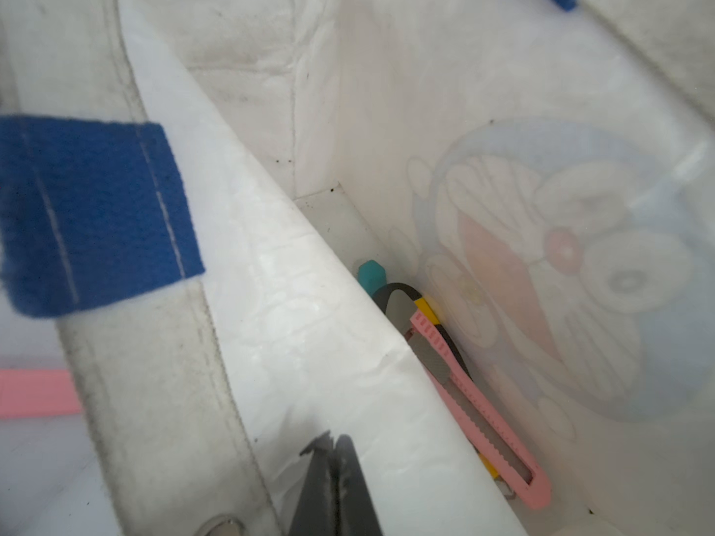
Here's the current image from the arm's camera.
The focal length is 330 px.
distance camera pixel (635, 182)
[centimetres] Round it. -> Roughly 12 cm.
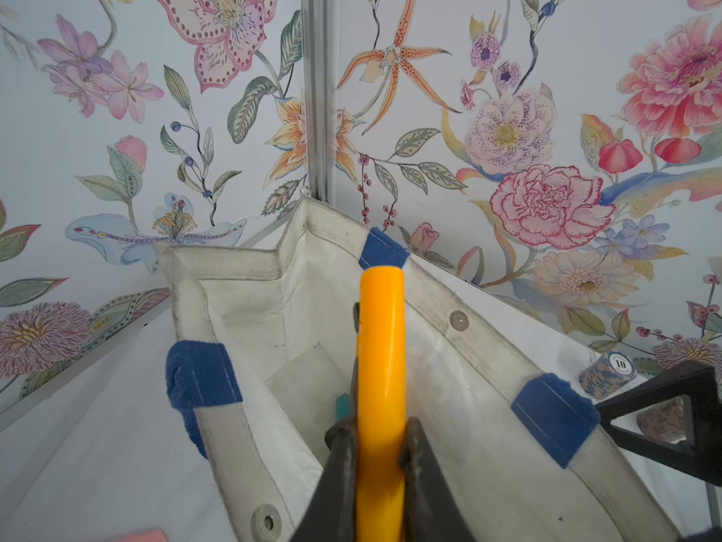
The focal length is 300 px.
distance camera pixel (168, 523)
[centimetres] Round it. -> Roughly 31 cm.
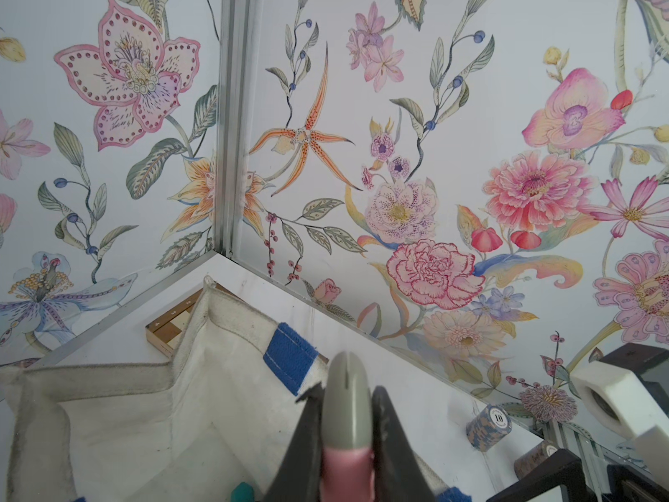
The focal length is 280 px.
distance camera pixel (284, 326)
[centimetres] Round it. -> Roughly 22 cm.
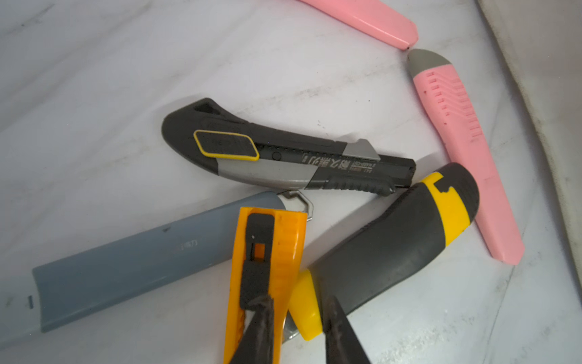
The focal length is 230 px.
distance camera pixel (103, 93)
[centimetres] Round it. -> Roughly 14 cm.
